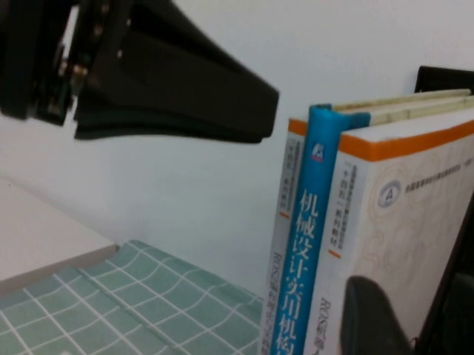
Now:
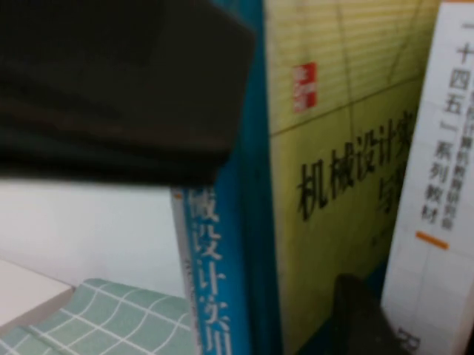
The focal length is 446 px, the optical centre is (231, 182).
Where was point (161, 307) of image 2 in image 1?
[194, 276]
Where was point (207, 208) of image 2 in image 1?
[305, 225]
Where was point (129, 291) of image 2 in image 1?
[167, 258]
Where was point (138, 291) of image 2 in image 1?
[175, 259]
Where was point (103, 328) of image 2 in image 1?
[142, 283]
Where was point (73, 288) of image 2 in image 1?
[116, 244]
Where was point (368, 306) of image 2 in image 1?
on the gripper
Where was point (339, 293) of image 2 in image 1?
on the gripper
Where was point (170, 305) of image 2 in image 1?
[201, 276]
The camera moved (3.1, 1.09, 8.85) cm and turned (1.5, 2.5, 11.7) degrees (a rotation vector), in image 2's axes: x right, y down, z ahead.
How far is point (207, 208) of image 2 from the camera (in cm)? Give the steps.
Same point in image 1: (305, 225)
Lens distortion: small
Without the rotation = (305, 225) rotated by (-1.5, -2.5, -11.7) degrees = (294, 223)
Shift in x = 294 − 207 = 87 px
Pixels from centre = 294 − 231 = 63 px
Depth = (focal length × move right − pixels from centre × move ahead) / shift = (446 × 3.1 − 63 × 8.85) / 87 = (1382.6 − 557.55) / 87 = 825.05 / 87 = 9.5 cm
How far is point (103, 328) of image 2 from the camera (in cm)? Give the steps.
Same point in image 1: (142, 283)
Lens distortion: small
Without the rotation = (142, 283) rotated by (-1.5, -2.5, -11.7) degrees = (145, 314)
Shift in x = 145 − 103 = 42 px
Pixels from centre = 145 − 231 = -86 px
Depth = (focal length × move right − pixels from centre × move ahead) / shift = (446 × 3.1 − (-86) × 8.85) / 42 = (1382.6 − (-761.1)) / 42 = 2143.7 / 42 = 51.0 cm
